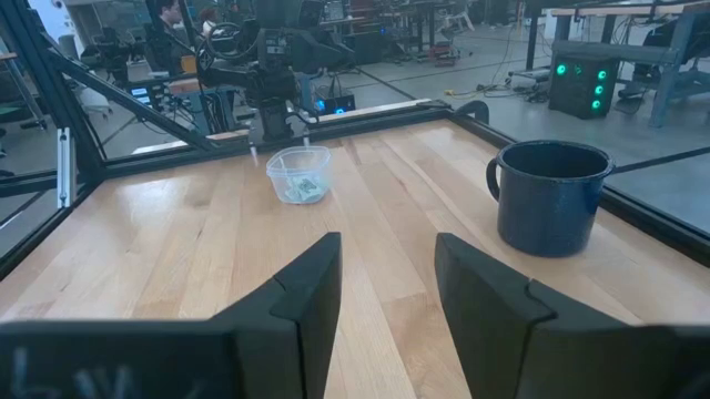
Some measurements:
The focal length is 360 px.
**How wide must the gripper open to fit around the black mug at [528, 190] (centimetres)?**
12.4

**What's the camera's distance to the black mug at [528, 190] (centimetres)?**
33.4

